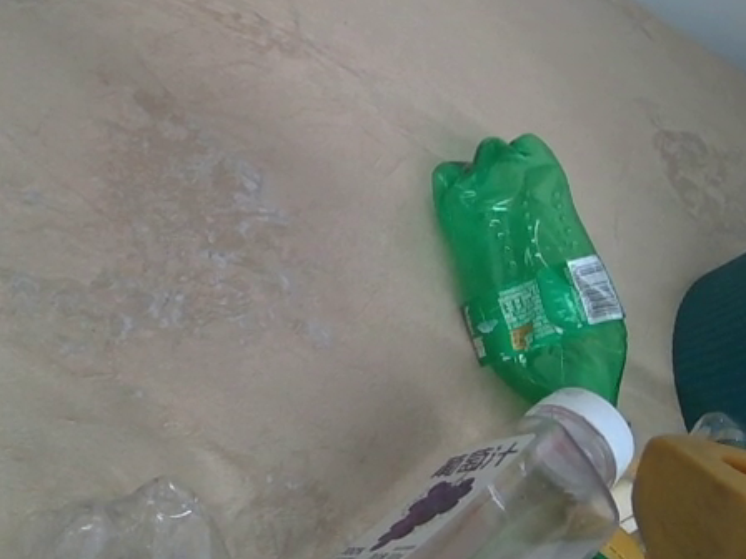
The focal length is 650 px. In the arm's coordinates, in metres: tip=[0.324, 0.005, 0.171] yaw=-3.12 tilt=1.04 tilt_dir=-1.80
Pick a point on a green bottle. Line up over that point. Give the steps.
Green bottle: at (532, 272)
Where the gripper would land: (145, 542)
Error right in the image ≈ 0.162 m
Error up in the image ≈ 0.119 m
Image right, in the arm's axes = (cos(yaw), sin(yaw)) = (cos(-3.12), sin(-3.12)) = (-1.000, -0.022)
Image up, in the arm's axes = (-sin(yaw), cos(yaw)) = (0.022, -1.000)
Move = error right × image right + error up × image up = 0.162 × (-1.000, -0.022) + 0.119 × (0.022, -1.000) = (-0.159, -0.123) m
Goal = tip + move = (0.324, 0.005) + (-0.159, -0.123) = (0.165, -0.118) m
Distance to move = √((-0.159)² + (-0.123)²) = 0.201 m
Lined up before moving (within 0.02 m)? 0.201 ≥ 0.02, so no
